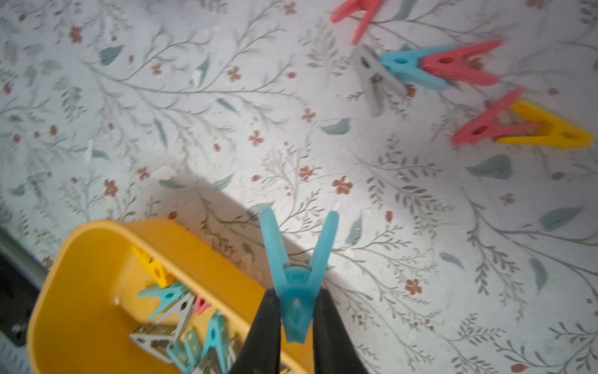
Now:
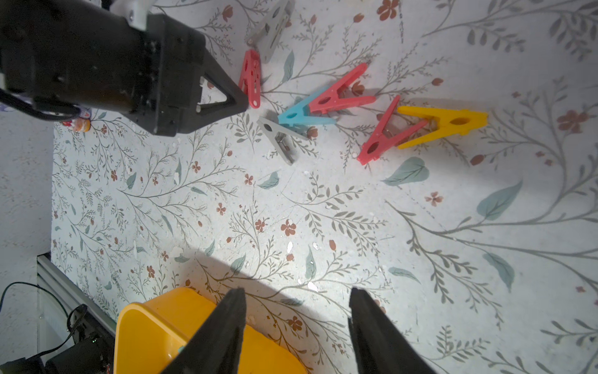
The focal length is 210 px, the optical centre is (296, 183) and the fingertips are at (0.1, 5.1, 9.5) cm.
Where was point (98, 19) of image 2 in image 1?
out of view
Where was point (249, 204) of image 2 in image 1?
[299, 144]
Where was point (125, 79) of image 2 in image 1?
out of view
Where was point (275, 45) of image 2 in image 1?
out of view
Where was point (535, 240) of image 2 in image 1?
[574, 256]
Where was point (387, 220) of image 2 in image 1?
[456, 207]
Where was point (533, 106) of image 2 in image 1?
out of view
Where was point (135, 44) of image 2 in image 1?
out of view
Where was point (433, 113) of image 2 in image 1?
[549, 119]
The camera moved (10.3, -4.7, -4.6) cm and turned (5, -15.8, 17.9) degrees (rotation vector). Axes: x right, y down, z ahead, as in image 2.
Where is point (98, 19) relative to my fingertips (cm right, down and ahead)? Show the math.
Same point in image 1: out of view, so can't triangulate
Depth by eye ≈ 11.0 cm
Right of the camera ≈ -10.4 cm
Down from the camera ≈ -8.0 cm
Offset = (right, down, depth) − fingertips = (-10.4, -8.0, 11.0) − (0.1, 5.1, 9.5) = (-10.5, -13.1, 1.5) cm
Between the fingers? no
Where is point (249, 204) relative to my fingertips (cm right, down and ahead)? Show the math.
Same point in image 1: (299, 144)
Lens distortion: small
Without the rotation = (299, 144) rotated by (-5, 15.8, -17.9) degrees = (347, 153)
Disparity in x = 347 − 249 = 98 px
Pixels from centre = 347 − 296 = 51 px
Depth = (focal length × move right − pixels from centre × move ahead) / disparity = (210 × 10.3 − 51 × (-4.6)) / 98 = (2163 − (-234.6)) / 98 = 2397.6 / 98 = 24.5 cm
Right of the camera ≈ -5.4 cm
Down from the camera ≈ 2.2 cm
Offset = (right, down, depth) − fingertips = (-5.4, 2.2, 24.5) − (0.1, 5.1, 9.5) = (-5.5, -2.9, 15.0) cm
Between the fingers? no
